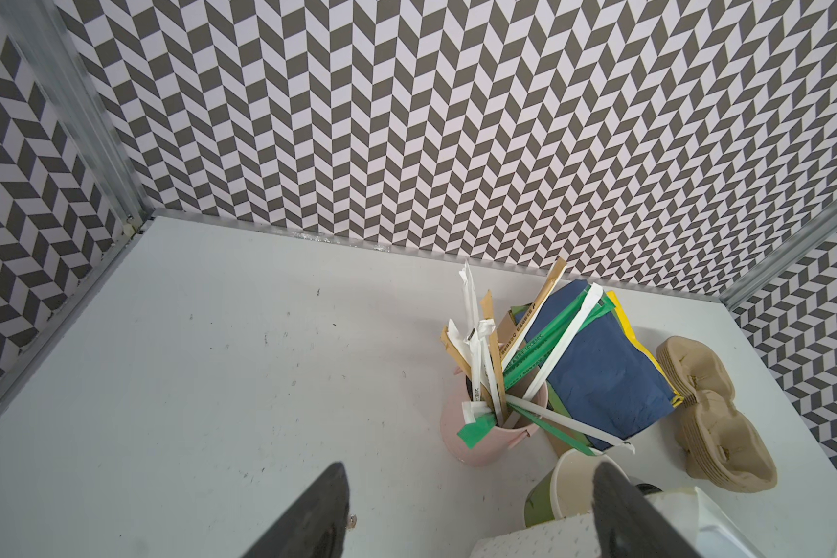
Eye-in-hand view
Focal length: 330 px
the pink pot at x=502, y=438 left/right from fingers	Right by 46 mm.
the pink pot at x=502, y=438 z distance from camera	334 mm.
